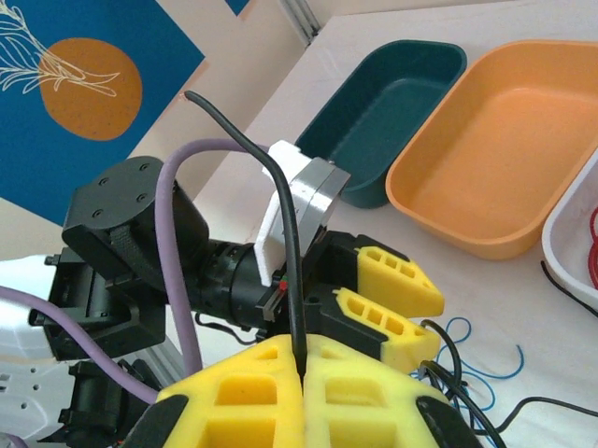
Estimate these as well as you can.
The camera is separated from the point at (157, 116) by sixty-nine centimetres.
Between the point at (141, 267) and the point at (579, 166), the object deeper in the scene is the point at (579, 166).
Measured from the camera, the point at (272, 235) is twenty centimetres away.
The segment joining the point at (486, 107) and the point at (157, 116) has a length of fifty-five centimetres.
